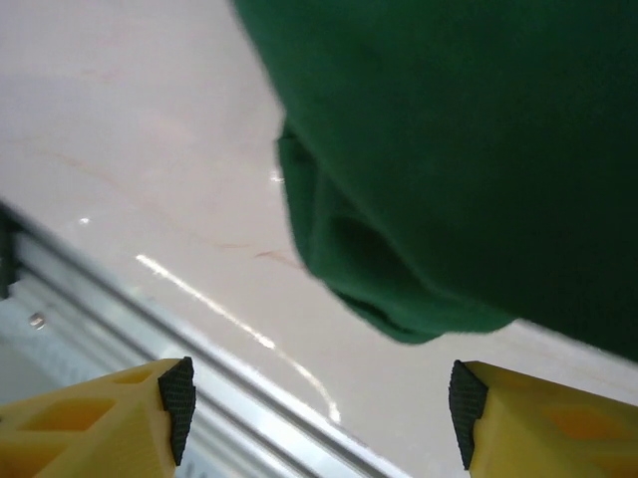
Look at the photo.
If you measured from the camera, would the grey metal rail seen at <150, 309> or the spot at <332, 430> be closer? The spot at <332, 430> is nearer the lens.
Which of the spot at <241, 382> and the spot at <337, 314> is at the greater distance from the camera? Probably the spot at <241, 382>.
Estimate how far from the lens the spot at <242, 60> is. Roughly 146 millimetres.
What's the camera depth reading for the spot at <444, 393>? About 153 millimetres from the camera.
Find the depth of the spot at <156, 113>. It's roughly 173 millimetres from the lens.
Can you tell how far the spot at <117, 183> is from the camera? It's roughly 199 millimetres from the lens.
The grey metal rail seen at <150, 309> to the spot at <444, 393>, how far? I get 160 millimetres.
